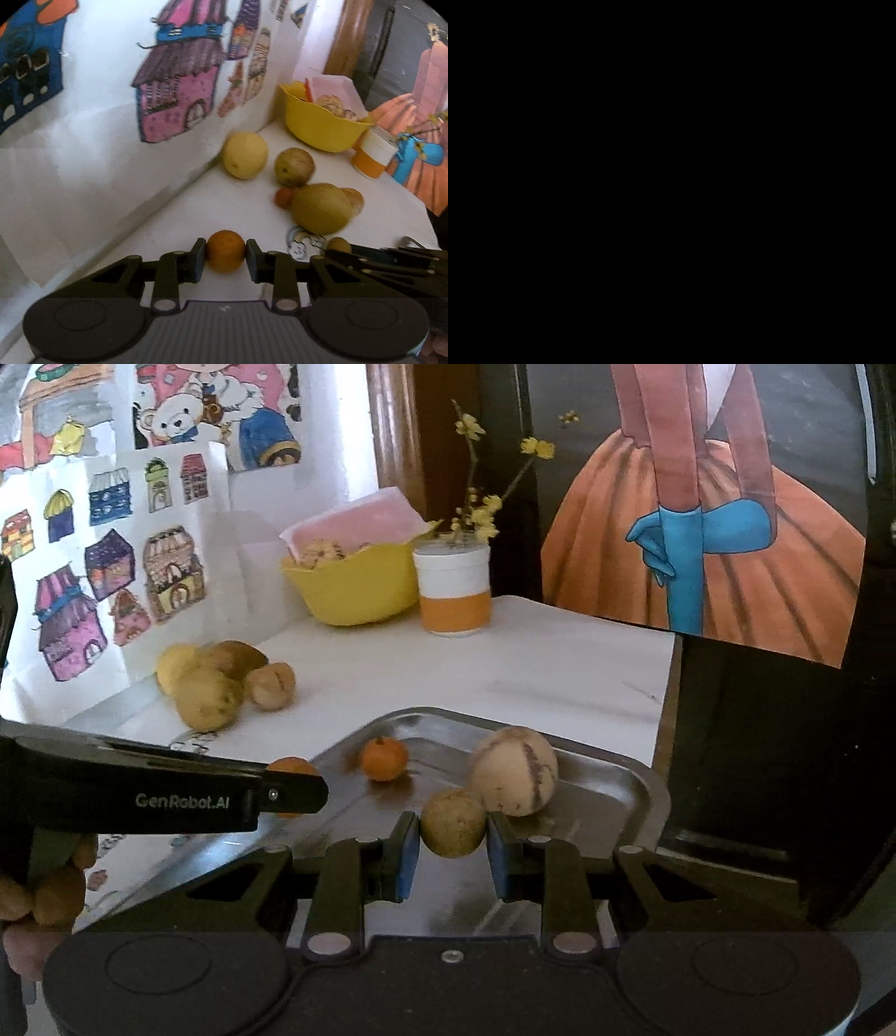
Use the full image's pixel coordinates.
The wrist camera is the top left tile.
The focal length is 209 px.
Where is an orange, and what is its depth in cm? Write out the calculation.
Location: (225, 254)
Edge pixels: (225, 274), (226, 229)
Span in the image = sqrt((226 - 225)**2 + (274 - 229)**2) = 45 px
Real span ~ 3.3 cm
Distance from the camera = focal length * real span / span in the image = 209 * 3.3 / 45 = 15.3 cm
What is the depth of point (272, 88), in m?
0.339
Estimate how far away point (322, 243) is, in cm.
20.6
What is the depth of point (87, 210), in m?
0.099
